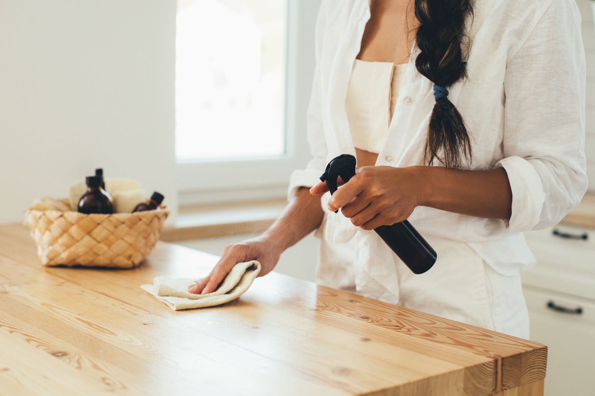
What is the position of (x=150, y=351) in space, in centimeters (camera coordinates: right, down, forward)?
(-17, 18, 75)

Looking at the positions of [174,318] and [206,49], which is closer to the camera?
[174,318]

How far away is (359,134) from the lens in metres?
1.13

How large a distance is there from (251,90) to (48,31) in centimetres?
82

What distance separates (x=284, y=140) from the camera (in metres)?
2.35

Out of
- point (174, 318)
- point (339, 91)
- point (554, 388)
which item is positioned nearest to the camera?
point (174, 318)

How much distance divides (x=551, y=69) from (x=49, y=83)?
1.17 meters

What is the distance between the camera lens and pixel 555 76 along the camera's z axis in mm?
914

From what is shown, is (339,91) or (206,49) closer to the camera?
(339,91)

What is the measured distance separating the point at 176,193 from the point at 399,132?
0.98m

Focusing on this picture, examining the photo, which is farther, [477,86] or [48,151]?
[48,151]

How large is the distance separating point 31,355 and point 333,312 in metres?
0.41

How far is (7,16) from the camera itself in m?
1.49

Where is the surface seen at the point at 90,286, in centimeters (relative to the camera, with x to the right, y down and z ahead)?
(-35, 15, 108)

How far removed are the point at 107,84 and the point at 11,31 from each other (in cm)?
25

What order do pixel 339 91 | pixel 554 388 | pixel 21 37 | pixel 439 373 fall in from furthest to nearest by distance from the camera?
pixel 554 388, pixel 21 37, pixel 339 91, pixel 439 373

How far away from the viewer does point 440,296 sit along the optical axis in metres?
1.03

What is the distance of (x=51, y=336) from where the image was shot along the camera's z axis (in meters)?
0.80

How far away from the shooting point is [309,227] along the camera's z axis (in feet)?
3.97

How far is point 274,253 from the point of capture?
110cm

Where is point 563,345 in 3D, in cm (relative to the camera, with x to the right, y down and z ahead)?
(83, 46, 197)

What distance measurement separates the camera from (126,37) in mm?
1677

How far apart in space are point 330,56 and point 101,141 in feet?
2.45
